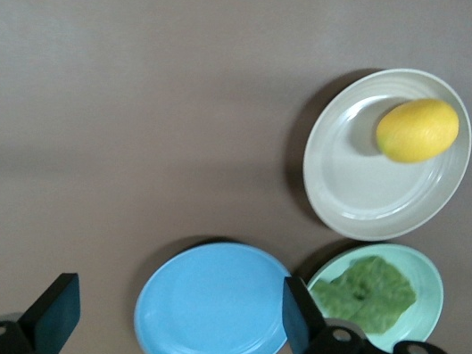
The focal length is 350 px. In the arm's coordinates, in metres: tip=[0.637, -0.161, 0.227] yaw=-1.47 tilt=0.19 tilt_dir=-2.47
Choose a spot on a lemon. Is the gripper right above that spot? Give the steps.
Lemon: pixel (417, 131)
Going straight down, the gripper lands at: (173, 168)
Gap right in the image: about 0.240 m
Gap up in the image: about 0.044 m
Image right, in the arm's axes = (cos(yaw), sin(yaw)) = (cos(-1.47), sin(-1.47)) = (0.101, -0.995)
Image up, in the arm's axes = (-sin(yaw), cos(yaw)) = (0.995, 0.101)
Move = gap right * image right + gap up * image up = 0.240 * (0.101, -0.995) + 0.044 * (0.995, 0.101) = (0.068, -0.234) m
Target = tip + move = (0.637, -0.161) + (0.068, -0.234) = (0.705, -0.395) m
Distance to move = sqrt(0.068^2 + (-0.234)^2) = 0.244 m
Lined up (within 0.02 m)? 0.244 >= 0.02, so no
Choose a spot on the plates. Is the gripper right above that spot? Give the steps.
Plates: pixel (179, 297)
Going straight down, the gripper lands at: (173, 168)
Gap right in the image: about 0.002 m
Gap up in the image: about -0.163 m
Image right, in the arm's axes = (cos(yaw), sin(yaw)) = (cos(-1.47), sin(-1.47)) = (0.101, -0.995)
Image up, in the arm's axes = (-sin(yaw), cos(yaw)) = (0.995, 0.101)
Move = gap right * image right + gap up * image up = 0.002 * (0.101, -0.995) + (-0.163) * (0.995, 0.101) = (-0.162, -0.018) m
Target = tip + move = (0.637, -0.161) + (-0.162, -0.018) = (0.475, -0.179) m
Distance to move = sqrt((-0.162)^2 + (-0.018)^2) = 0.163 m
Lined up (within 0.02 m)? 0.163 >= 0.02, so no
